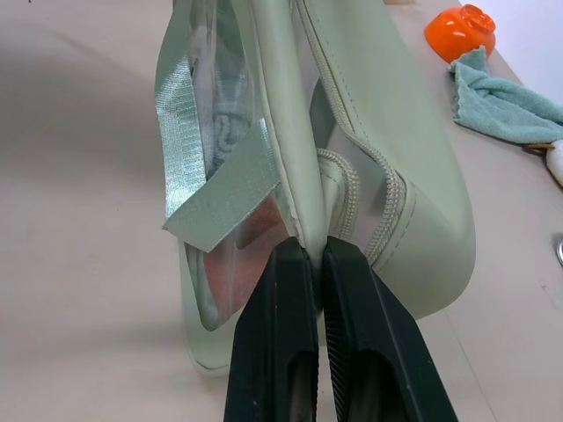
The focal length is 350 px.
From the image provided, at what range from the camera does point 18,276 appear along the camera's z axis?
18.9cm

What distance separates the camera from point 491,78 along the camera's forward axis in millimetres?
477

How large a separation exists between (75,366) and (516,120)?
56.2 centimetres

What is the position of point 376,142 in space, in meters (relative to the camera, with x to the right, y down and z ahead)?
(0.030, -0.021, 0.106)

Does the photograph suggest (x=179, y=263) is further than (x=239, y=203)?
Yes

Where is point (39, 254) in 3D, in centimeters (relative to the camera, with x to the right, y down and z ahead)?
(-13.8, 2.5, 19.8)

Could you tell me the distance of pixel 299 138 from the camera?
0.09 meters

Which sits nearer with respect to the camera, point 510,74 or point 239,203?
point 239,203

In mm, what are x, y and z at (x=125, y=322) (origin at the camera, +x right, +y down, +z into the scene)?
(-87, 63, 196)

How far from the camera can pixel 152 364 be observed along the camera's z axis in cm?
19.0

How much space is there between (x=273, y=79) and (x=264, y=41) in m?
0.01

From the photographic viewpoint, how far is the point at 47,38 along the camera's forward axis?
0.924 feet

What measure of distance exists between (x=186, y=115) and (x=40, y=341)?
0.477ft

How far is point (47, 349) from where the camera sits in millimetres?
177

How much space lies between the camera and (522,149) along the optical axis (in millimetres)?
466

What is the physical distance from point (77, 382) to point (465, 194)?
20.1 cm

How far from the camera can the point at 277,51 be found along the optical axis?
3.97 inches

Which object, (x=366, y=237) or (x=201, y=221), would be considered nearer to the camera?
(x=366, y=237)

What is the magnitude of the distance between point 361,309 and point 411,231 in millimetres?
42

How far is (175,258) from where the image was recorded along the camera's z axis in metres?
0.23

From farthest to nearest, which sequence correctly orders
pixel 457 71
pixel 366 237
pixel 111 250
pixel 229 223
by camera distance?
pixel 457 71, pixel 111 250, pixel 229 223, pixel 366 237

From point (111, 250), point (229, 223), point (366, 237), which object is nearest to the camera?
point (366, 237)

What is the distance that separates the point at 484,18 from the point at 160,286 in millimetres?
597
